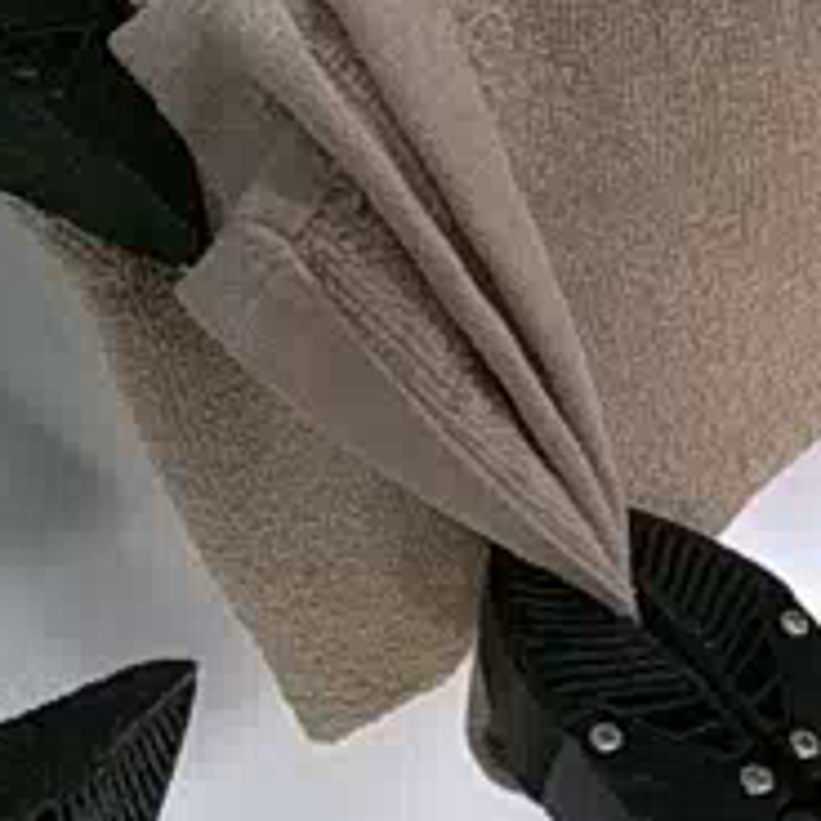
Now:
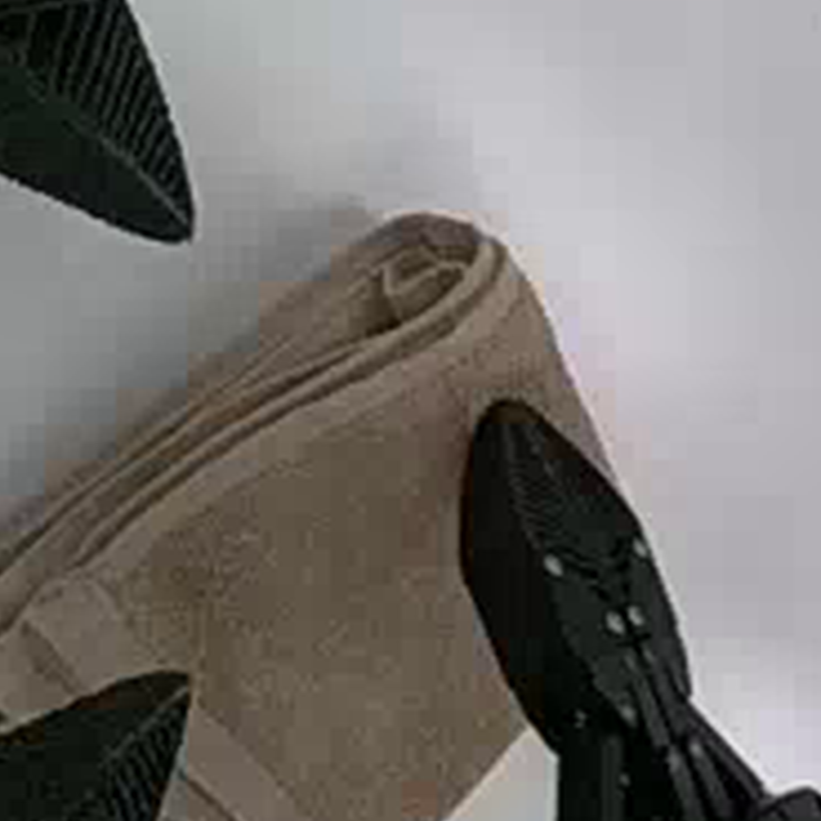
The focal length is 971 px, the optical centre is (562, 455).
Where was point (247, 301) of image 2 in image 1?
out of view
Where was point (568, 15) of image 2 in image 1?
out of view
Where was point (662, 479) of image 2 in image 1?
hidden
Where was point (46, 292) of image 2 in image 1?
out of view
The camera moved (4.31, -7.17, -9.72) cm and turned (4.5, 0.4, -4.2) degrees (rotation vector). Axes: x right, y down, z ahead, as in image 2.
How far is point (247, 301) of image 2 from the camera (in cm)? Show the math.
Same point in image 1: out of view, so can't triangulate
Depth by eye ≈ 28.6 cm
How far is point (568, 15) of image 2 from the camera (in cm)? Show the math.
Same point in image 1: out of view, so can't triangulate
Depth by eye ≈ 33.6 cm
